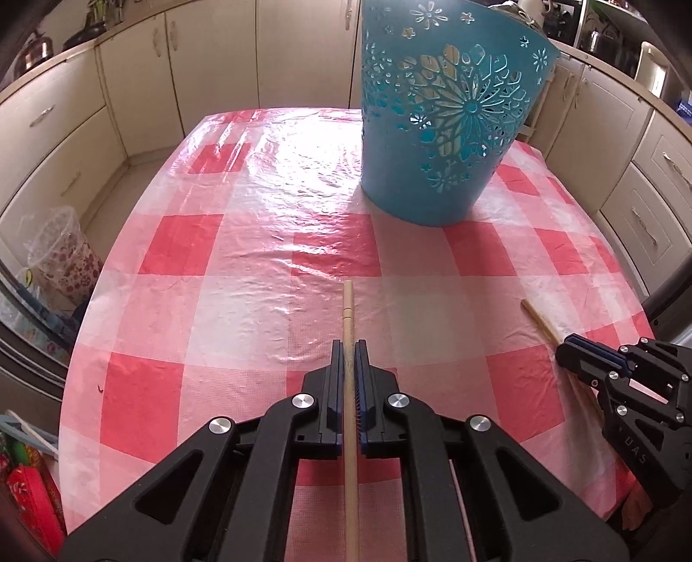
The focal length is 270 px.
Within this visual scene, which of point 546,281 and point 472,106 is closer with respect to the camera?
point 472,106

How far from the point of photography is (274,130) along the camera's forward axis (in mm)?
258

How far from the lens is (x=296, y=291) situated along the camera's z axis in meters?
0.15

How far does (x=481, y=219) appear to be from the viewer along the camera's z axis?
0.20 m

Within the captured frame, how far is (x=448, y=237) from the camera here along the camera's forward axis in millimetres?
185

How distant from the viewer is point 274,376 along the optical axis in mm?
119

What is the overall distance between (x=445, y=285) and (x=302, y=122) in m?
0.25

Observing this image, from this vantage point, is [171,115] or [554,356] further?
[171,115]

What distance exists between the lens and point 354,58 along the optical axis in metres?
0.74

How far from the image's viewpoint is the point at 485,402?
0.12m

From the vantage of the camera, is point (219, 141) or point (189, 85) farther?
point (189, 85)

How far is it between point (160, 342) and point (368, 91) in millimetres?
193

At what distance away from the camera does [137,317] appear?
123mm

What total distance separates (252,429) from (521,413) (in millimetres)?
139

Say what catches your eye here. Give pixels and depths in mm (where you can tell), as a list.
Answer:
- table (243, 276): 150 mm
- basket (436, 130): 125 mm
- patterned bin (60, 255)
- chopstick (349, 328): 131 mm

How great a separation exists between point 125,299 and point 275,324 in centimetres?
10.5

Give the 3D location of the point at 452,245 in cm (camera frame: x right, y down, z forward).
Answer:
(7.9, -2.6, 18.1)

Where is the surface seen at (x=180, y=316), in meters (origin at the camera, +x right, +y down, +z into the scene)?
(-0.093, 0.020, 0.130)
